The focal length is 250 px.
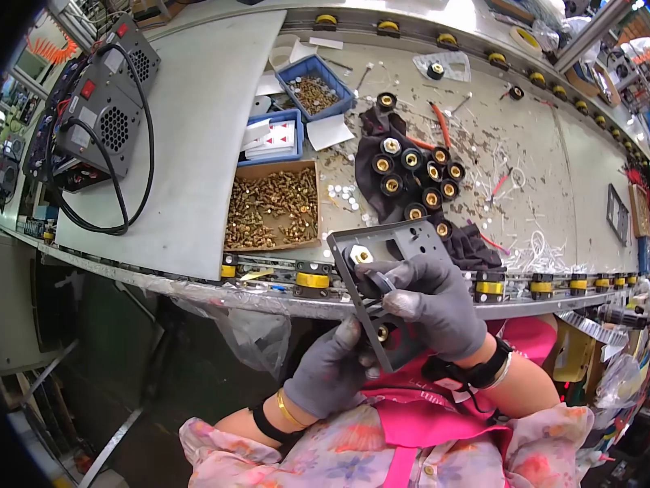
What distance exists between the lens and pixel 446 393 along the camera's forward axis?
0.341 meters

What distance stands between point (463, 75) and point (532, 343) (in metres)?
0.583

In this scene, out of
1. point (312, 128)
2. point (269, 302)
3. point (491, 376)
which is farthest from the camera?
point (312, 128)

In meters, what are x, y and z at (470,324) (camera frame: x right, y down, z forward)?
(0.135, 0.077, 0.196)

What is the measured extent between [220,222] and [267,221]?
8.4 cm

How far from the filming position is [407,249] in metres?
0.313

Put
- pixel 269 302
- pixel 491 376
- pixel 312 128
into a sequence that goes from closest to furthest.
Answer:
1. pixel 491 376
2. pixel 269 302
3. pixel 312 128

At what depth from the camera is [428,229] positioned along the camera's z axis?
343 mm

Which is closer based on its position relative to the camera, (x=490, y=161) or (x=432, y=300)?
(x=432, y=300)

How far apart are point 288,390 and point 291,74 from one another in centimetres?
52.1

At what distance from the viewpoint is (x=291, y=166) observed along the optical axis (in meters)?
0.394

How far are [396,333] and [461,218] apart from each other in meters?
0.265

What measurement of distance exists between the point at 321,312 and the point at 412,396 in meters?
0.206

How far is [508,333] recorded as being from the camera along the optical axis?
0.346m

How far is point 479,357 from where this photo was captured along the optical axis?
0.195 meters

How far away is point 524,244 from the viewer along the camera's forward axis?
0.387 m

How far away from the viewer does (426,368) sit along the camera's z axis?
0.260m

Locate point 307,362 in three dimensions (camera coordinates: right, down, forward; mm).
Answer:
(-20, 124, 241)

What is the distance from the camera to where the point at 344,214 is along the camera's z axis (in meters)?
0.413

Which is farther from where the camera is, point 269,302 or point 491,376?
point 269,302

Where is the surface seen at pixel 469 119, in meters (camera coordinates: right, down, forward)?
(0.303, -0.266, 0.417)

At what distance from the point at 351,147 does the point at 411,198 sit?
142mm
